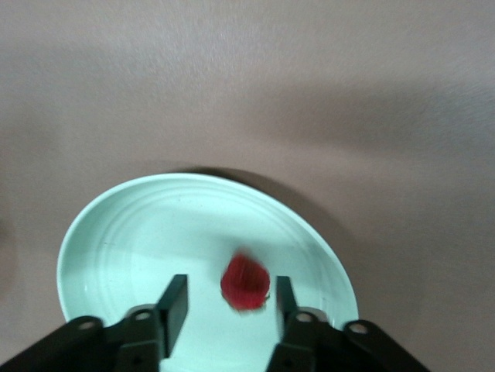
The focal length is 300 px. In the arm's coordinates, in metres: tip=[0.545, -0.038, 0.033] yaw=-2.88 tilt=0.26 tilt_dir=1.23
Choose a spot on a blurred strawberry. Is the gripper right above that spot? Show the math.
Blurred strawberry: at (246, 283)
Spot straight below the gripper: (231, 302)
Gap right in the picture: about 0.009 m
Gap up in the picture: about 0.013 m
Picture right, in the arm's axes = (cos(yaw), sin(yaw)) = (cos(-2.88), sin(-2.88)) = (-0.966, -0.259)
Picture up, in the arm's axes = (-sin(yaw), cos(yaw)) = (0.259, -0.966)
Move = gap right * picture right + gap up * picture up = 0.009 * (-0.966, -0.259) + 0.013 * (0.259, -0.966) = (-0.005, -0.015) m
New position = tip + move = (0.545, -0.038) + (-0.005, -0.015) = (0.540, -0.053) m
Length of the move = sqrt((-0.005)^2 + (-0.015)^2) = 0.016 m
Lined up (within 0.02 m)? 0.016 < 0.02, so yes
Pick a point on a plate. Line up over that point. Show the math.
Plate: at (131, 232)
Spot straight below the gripper: (231, 302)
Gap right in the picture: about -0.076 m
Gap up in the picture: about 0.021 m
Picture right, in the arm's axes = (cos(yaw), sin(yaw)) = (cos(-2.88), sin(-2.88)) = (-0.966, -0.259)
Picture up, in the arm's axes = (-sin(yaw), cos(yaw)) = (0.259, -0.966)
Move = gap right * picture right + gap up * picture up = -0.076 * (-0.966, -0.259) + 0.021 * (0.259, -0.966) = (0.079, -0.001) m
New position = tip + move = (0.545, -0.038) + (0.079, -0.001) = (0.624, -0.039) m
Length of the move = sqrt(0.079^2 + (-0.001)^2) = 0.079 m
Lined up before moving (within 0.02 m)? 0.079 >= 0.02, so no
